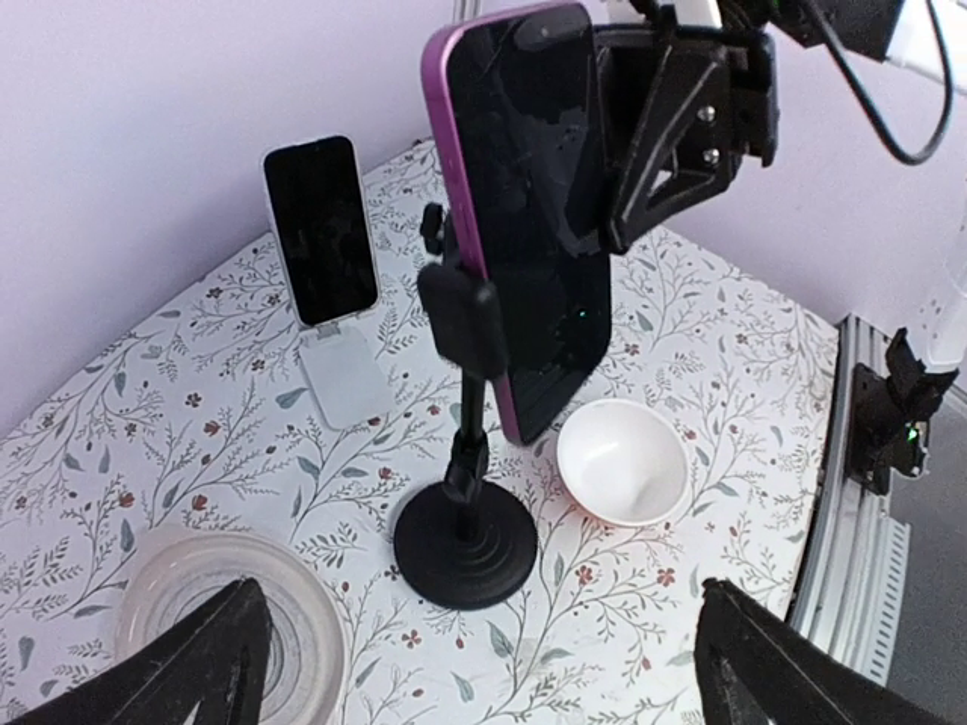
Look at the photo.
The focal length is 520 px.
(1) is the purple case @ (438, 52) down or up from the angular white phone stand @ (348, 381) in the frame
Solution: Up.
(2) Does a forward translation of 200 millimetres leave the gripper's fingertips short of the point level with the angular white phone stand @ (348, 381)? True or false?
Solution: True.
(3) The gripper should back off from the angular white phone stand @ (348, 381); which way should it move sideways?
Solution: Right.
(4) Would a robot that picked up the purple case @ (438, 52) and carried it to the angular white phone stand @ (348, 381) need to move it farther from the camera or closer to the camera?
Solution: Farther.
